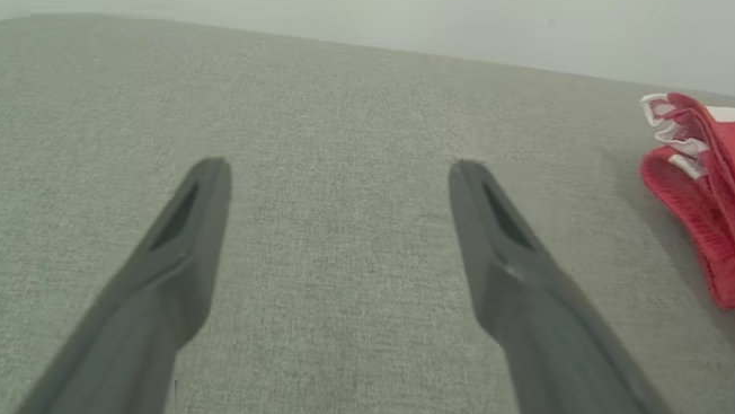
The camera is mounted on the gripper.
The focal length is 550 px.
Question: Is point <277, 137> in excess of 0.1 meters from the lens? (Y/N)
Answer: Y

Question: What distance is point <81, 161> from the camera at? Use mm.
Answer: ~276 millimeters

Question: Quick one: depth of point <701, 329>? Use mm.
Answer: ~258 millimeters

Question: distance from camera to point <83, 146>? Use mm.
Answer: ~286 millimeters

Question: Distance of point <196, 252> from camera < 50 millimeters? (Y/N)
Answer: N

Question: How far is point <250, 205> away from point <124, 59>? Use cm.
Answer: ~18.7 centimeters

